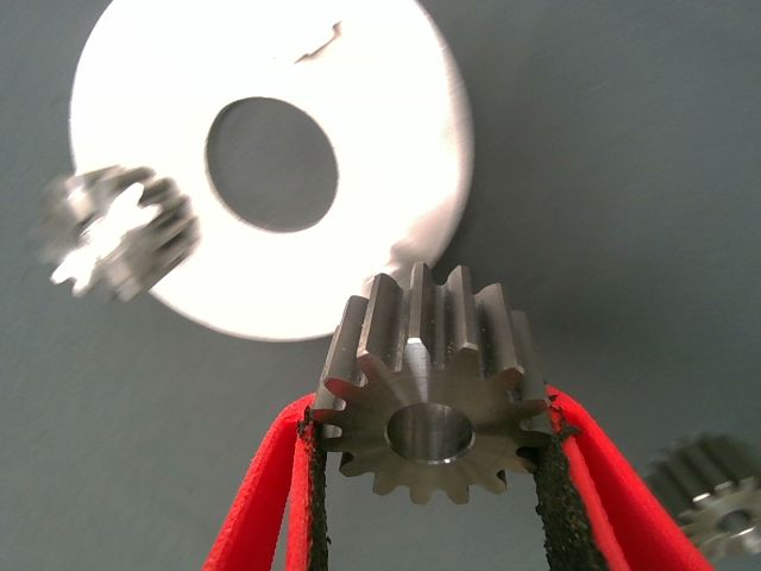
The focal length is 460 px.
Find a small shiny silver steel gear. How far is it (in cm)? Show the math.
Position in the image: (432, 395)
Endpoints: (314, 417), (534, 358)
Size in pixels = √((534 − 314)² + (417 − 358)²) = 228 px
Actual size ≈ 4.0 cm
Distance = focal length × actual size ÷ size in pixels = 460 × 4.0 ÷ 228 = 8.1 cm
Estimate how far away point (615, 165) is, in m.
0.168
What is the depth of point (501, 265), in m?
0.181
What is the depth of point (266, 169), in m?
0.164
